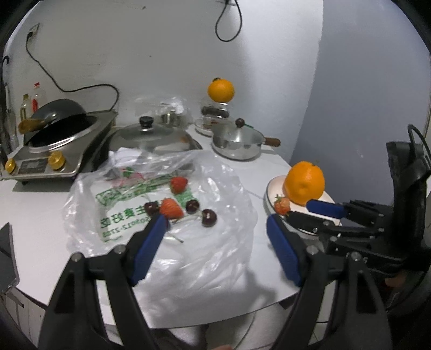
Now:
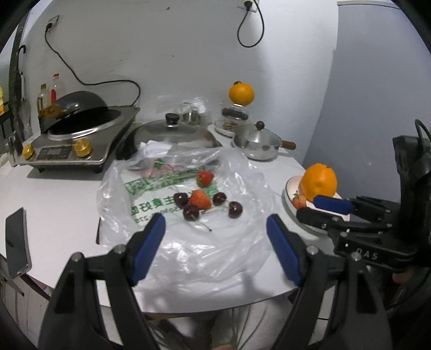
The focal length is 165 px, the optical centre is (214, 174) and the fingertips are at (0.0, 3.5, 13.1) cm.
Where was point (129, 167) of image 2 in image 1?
[98, 178]
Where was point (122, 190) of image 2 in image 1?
[89, 204]
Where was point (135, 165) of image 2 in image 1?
[104, 175]
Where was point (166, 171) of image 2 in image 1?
[136, 180]
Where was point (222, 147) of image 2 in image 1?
[197, 150]
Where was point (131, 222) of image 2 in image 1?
[96, 238]
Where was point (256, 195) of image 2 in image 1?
[231, 201]
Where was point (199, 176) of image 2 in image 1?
[171, 182]
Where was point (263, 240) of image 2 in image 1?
[238, 252]
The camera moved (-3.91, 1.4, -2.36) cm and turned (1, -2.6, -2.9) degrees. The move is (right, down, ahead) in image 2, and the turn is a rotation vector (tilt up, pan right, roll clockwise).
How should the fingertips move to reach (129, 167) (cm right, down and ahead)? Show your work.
Same point in image 1: (98, 178)
Lens distortion: too large to triangulate
Depth ≈ 26.4 cm
Right of the camera ≈ -15.1 cm
Down from the camera ≈ -1.2 cm
Offset = (right, down, depth) − fingertips = (-15.1, -1.2, 26.4) − (0.0, 3.5, 13.1) = (-15.1, -4.7, 13.3) cm
Between the fingers? no
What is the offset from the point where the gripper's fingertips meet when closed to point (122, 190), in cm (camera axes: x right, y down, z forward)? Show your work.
Same point in image 1: (89, 204)
Lens distortion: too large to triangulate
Depth ≈ 22.2 cm
Right of the camera ≈ -13.9 cm
Down from the camera ≈ 2.5 cm
Offset = (right, down, depth) − fingertips = (-13.9, 2.5, 22.2) − (0.0, 3.5, 13.1) = (-13.9, -1.0, 9.1) cm
Between the fingers? no
